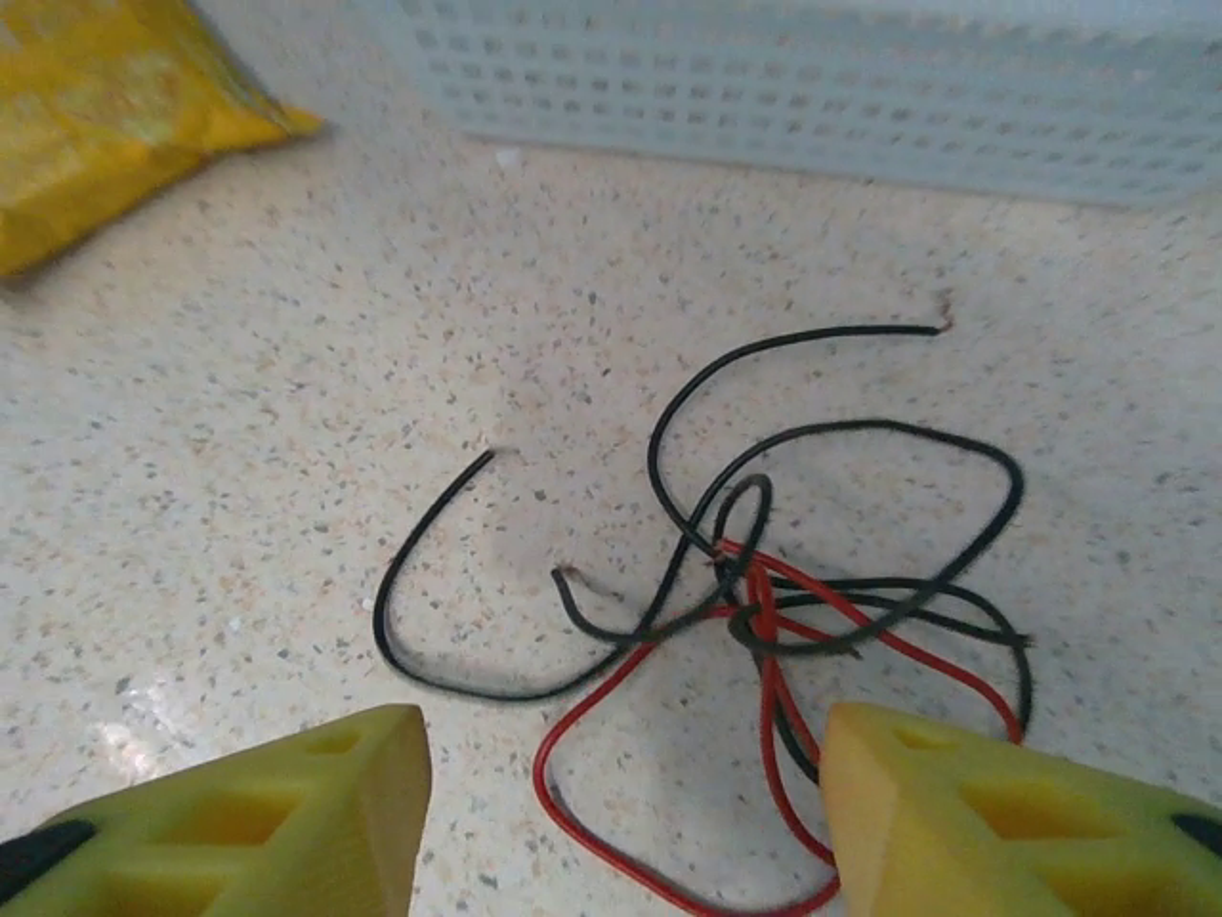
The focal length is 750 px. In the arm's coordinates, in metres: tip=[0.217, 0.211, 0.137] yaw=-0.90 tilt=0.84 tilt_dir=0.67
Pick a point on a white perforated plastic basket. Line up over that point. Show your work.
White perforated plastic basket: at (1089, 100)
Spot straight below the gripper: (628, 754)
Offset right in the picture ≈ 0.132 m
Offset up in the picture ≈ 0.167 m
Picture right, in the arm's axes = (cos(yaw), sin(yaw)) = (cos(-0.90), sin(-0.90)) = (0.622, -0.783)
Picture up, in the arm's axes = (-sin(yaw), cos(yaw)) = (0.783, 0.622)
Move = offset right · picture right + offset up · picture up = 0.132 · (0.622, -0.783) + 0.167 · (0.783, 0.622) = (0.213, 0.001) m
Goal = tip + move = (0.217, 0.211) + (0.213, 0.001) = (0.430, 0.212) m
Distance to move = √(0.213² + 0.001²) = 0.213 m
Lined up already (within 0.02 m)? 0.213 ≥ 0.02, so no
